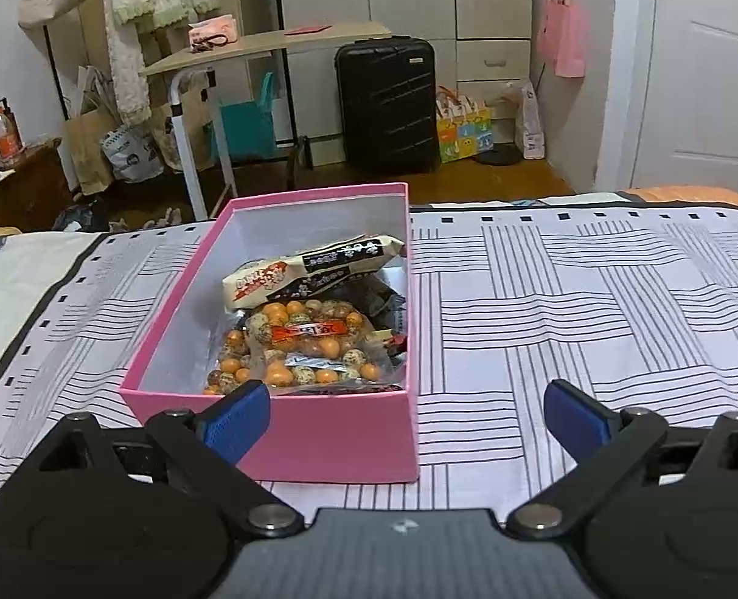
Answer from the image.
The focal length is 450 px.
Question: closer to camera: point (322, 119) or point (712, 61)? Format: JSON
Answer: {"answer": "point (712, 61)"}

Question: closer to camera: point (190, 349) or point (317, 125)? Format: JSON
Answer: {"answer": "point (190, 349)"}

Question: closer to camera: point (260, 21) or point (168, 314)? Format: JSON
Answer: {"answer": "point (168, 314)"}

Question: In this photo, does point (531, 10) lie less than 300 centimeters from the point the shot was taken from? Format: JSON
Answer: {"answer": true}

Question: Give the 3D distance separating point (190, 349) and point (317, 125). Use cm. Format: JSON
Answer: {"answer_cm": 150}

